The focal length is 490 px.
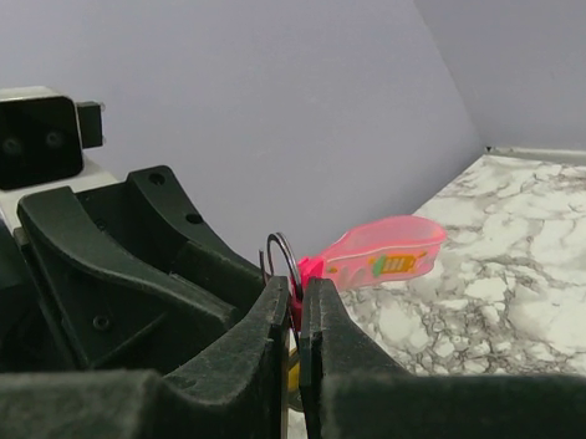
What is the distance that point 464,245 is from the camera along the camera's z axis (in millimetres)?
684

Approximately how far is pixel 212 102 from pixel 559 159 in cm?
53.7

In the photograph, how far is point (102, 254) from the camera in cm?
19.5

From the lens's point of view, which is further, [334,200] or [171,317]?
[334,200]

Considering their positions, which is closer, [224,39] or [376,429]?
[376,429]

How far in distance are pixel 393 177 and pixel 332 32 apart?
10.47 inches

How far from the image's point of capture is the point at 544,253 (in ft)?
1.901

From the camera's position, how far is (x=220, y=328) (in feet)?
0.509

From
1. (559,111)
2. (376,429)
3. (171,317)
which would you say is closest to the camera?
(376,429)

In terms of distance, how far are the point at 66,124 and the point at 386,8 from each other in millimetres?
694

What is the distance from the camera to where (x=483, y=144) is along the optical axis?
92.3 centimetres

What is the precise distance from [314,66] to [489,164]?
343mm

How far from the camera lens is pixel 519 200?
0.694 meters

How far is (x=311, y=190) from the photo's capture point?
0.822 m

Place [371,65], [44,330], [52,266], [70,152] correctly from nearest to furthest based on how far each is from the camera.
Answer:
[52,266] → [70,152] → [44,330] → [371,65]

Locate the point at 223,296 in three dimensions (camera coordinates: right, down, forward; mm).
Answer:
(-27, 30, 192)

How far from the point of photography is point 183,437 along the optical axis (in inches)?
1.47

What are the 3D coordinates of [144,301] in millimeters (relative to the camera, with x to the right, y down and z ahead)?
(-55, 31, 186)

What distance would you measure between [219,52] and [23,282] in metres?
0.543

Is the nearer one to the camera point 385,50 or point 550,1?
point 550,1

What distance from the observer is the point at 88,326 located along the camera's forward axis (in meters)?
0.200

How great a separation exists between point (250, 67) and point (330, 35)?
0.143 m

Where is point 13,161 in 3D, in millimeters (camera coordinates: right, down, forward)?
(-128, -27, 231)
